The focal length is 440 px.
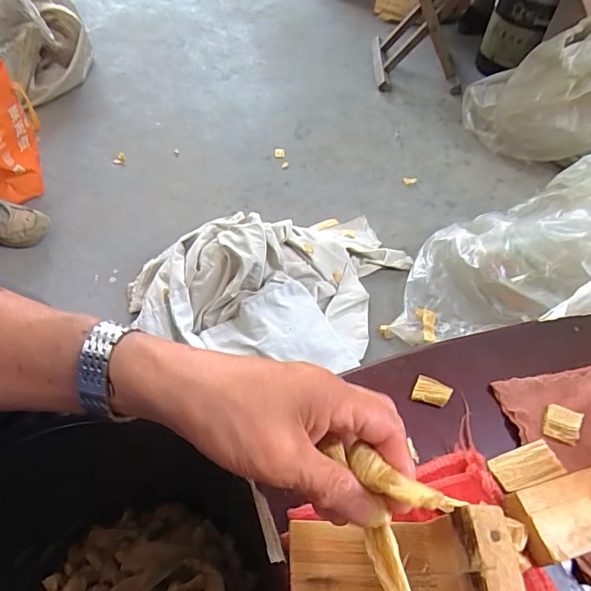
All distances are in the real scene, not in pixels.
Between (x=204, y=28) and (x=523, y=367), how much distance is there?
1591mm

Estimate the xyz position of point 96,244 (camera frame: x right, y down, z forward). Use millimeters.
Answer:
(-460, -115, 1002)

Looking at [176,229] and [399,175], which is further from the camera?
[399,175]

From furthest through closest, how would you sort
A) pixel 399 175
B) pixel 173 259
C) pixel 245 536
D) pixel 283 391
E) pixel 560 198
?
pixel 399 175 > pixel 560 198 > pixel 173 259 > pixel 245 536 > pixel 283 391

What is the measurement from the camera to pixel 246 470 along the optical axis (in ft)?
0.679

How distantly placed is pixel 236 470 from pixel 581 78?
1445 mm

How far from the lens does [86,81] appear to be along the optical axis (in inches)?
52.91

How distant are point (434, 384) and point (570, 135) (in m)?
1.191

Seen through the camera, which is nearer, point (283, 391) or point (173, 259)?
point (283, 391)

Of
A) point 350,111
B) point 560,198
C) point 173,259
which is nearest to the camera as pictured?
point 173,259

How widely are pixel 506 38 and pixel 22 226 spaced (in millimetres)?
1661

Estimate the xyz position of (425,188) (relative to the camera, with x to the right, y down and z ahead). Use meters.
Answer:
(0.338, -0.278, 1.267)

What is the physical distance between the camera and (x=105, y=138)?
1.207 m

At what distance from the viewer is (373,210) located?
1181mm

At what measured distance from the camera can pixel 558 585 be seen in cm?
28.6

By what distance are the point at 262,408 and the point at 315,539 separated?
0.401ft

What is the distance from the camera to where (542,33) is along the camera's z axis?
1584mm

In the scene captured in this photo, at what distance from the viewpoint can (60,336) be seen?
8.96 inches

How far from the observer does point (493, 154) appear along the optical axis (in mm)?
1406

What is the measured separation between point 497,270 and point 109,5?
151.1cm

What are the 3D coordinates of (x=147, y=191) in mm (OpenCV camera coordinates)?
(-375, -258, 1119)

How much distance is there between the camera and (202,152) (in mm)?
1231

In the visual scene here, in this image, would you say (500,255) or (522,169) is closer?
(500,255)
